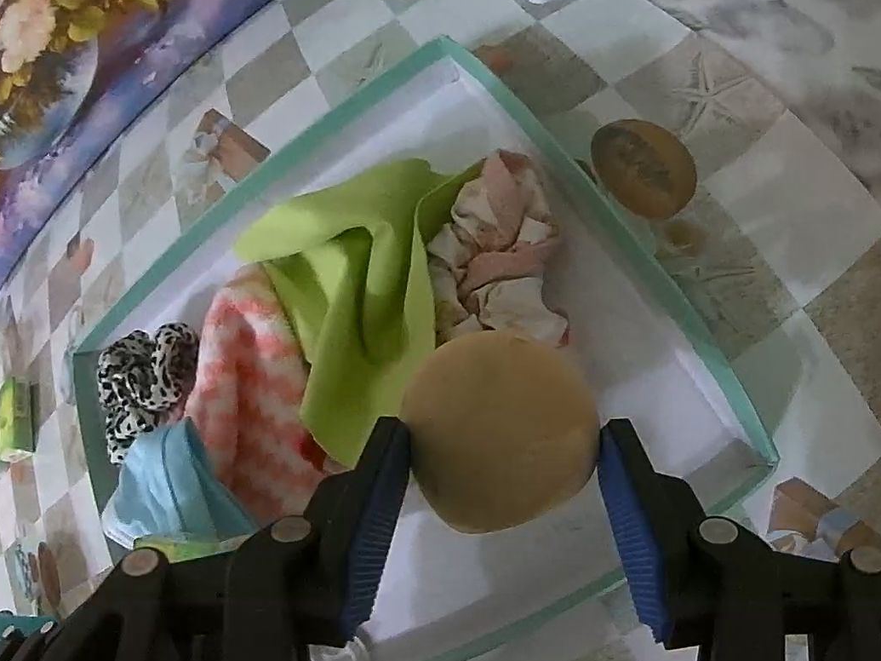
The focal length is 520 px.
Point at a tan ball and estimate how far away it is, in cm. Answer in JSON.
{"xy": [498, 413], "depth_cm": 11.5}
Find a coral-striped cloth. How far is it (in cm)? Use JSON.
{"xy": [253, 370], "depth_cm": 21.2}
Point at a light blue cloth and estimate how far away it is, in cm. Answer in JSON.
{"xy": [168, 490], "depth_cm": 17.0}
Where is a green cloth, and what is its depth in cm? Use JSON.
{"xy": [342, 251], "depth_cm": 21.5}
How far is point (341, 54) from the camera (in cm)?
29.1
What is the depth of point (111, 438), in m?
0.211
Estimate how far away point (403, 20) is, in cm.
28.6
